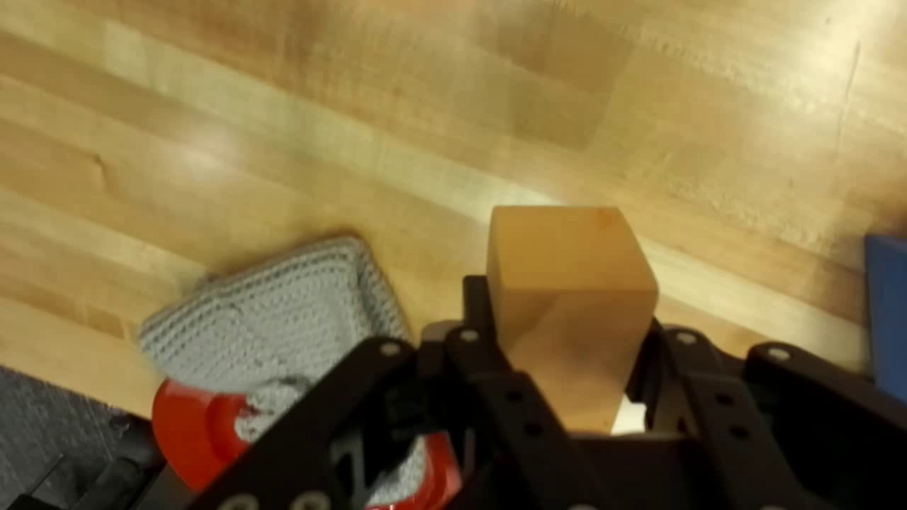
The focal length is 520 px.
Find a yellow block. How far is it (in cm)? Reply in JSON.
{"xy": [576, 283], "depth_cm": 11.7}
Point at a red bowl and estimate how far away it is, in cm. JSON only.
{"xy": [178, 433], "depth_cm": 36.3}
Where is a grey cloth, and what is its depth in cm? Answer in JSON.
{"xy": [273, 321], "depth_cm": 27.4}
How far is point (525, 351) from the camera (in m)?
0.128
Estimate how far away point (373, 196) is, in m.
0.267
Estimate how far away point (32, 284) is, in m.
0.350
